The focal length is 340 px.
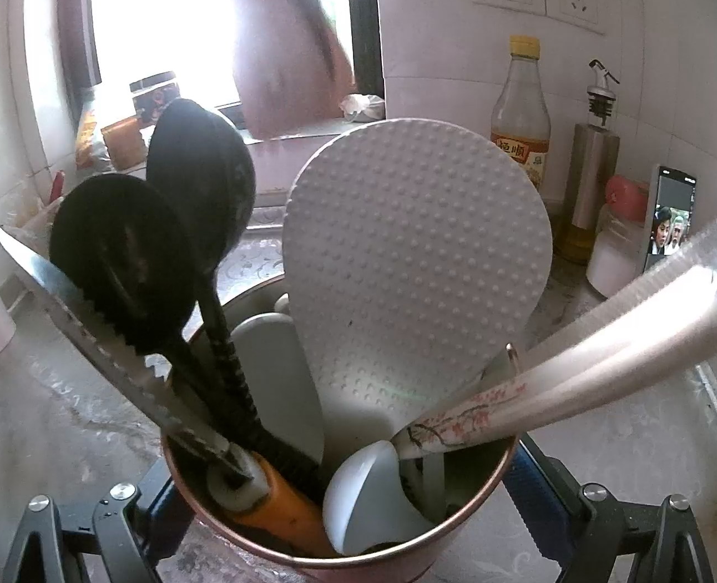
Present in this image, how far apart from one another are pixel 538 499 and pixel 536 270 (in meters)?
0.06

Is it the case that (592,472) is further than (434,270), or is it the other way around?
(592,472)

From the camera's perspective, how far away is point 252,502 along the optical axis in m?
0.07

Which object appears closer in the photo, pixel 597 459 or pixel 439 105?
pixel 597 459

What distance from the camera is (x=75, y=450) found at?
0.636 feet

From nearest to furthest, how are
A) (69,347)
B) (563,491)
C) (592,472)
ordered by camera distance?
(563,491)
(592,472)
(69,347)

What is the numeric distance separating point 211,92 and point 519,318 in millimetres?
635

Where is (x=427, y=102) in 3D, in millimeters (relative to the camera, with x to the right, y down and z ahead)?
(79, -221, 353)

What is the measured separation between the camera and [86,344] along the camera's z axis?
0.153ft

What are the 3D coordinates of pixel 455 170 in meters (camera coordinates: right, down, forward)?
(0.024, -0.030, 0.079)

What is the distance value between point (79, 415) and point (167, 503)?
0.27 m

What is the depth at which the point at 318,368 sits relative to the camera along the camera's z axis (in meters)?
0.10

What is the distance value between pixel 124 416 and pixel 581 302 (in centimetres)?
45.3

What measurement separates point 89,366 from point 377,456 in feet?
1.14

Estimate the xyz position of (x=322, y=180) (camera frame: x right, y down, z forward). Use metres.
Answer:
(-0.009, -0.029, 0.087)

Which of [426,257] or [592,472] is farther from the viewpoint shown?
[592,472]

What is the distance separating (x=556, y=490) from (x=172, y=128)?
13.3 cm

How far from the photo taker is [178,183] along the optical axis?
3.01 inches

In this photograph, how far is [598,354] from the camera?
0.04 meters

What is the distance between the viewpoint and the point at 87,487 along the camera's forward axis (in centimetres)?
16.9

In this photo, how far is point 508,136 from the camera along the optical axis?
30.2 centimetres

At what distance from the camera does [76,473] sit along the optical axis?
176 mm

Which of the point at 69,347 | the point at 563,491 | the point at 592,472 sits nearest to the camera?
the point at 563,491
